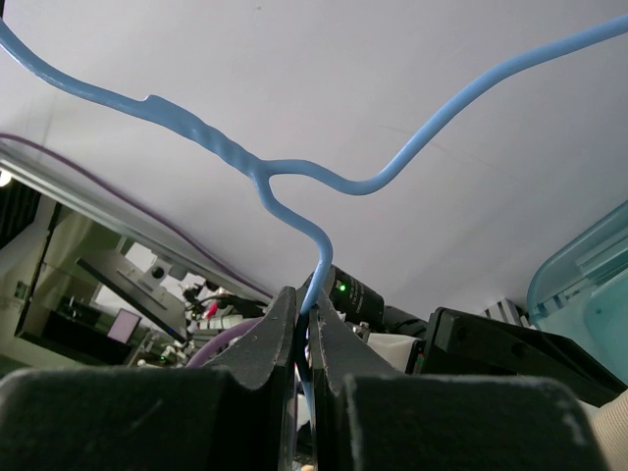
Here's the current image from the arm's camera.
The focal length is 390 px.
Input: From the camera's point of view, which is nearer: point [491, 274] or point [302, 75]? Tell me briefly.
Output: Point [302, 75] is nearer the lens.
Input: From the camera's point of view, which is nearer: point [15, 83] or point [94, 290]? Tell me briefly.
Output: Point [15, 83] is nearer the lens.
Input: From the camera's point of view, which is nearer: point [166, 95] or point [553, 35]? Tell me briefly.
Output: Point [553, 35] is nearer the lens.
